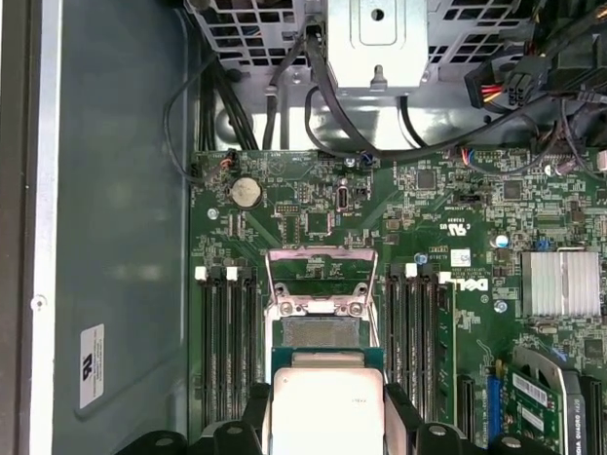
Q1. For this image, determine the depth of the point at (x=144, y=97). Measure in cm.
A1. 20.0 cm

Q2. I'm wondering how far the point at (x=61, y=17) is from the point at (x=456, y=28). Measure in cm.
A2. 20.6 cm

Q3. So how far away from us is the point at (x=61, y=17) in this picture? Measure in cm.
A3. 12.2 cm

